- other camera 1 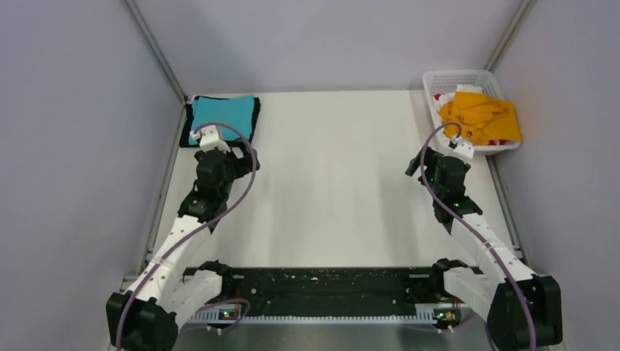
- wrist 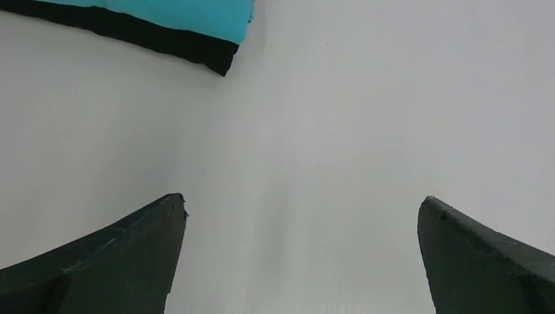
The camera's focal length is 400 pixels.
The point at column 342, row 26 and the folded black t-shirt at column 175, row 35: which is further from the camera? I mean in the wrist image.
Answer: the point at column 342, row 26
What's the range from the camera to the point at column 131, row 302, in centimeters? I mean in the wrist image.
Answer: about 11 cm
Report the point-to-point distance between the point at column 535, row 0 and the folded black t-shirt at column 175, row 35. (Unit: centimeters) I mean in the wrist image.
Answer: about 49 cm
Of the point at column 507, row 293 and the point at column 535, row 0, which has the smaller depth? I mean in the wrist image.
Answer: the point at column 507, row 293
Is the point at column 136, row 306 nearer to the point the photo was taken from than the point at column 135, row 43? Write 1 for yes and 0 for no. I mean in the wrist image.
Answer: 1
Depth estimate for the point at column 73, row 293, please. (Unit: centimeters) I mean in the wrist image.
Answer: about 8 cm
